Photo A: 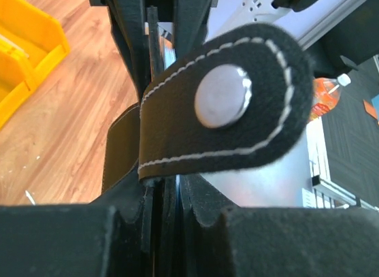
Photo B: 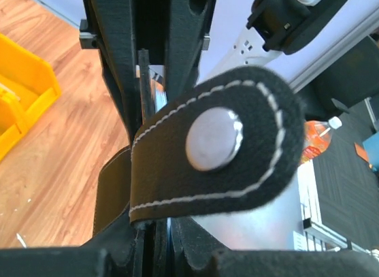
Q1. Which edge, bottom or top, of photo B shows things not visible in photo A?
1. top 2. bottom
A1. 1

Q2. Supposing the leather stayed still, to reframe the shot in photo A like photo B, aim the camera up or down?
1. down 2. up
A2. 2

